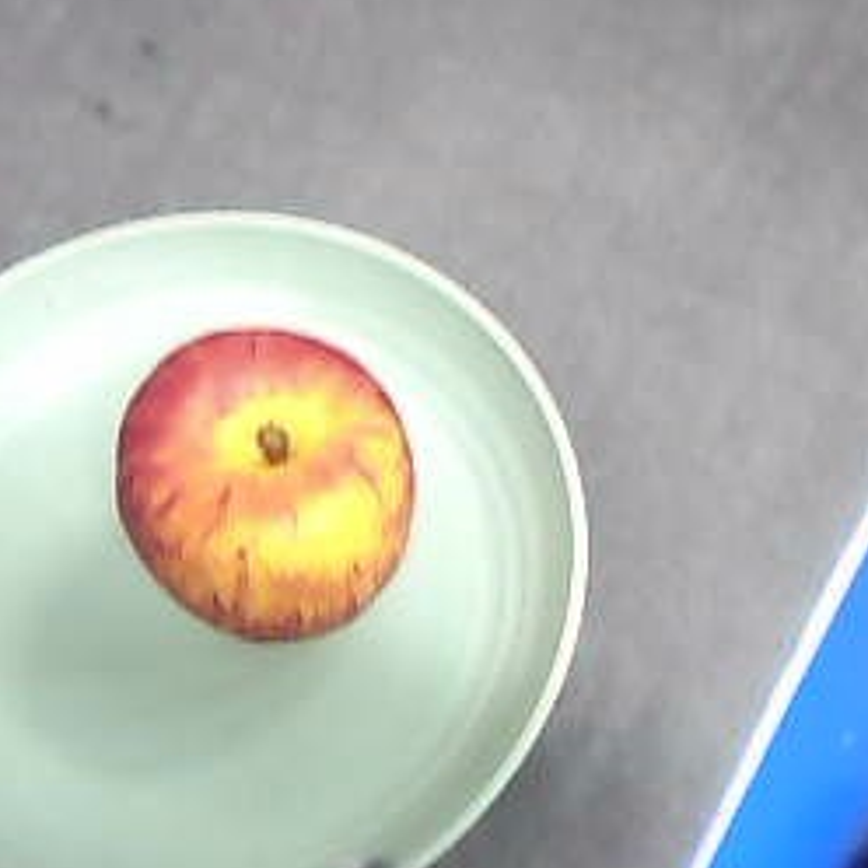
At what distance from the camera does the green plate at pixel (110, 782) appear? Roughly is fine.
About 40 cm from the camera.
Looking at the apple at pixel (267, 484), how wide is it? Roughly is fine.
I'd say 7 cm.
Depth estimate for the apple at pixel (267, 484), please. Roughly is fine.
The depth is 36 cm.
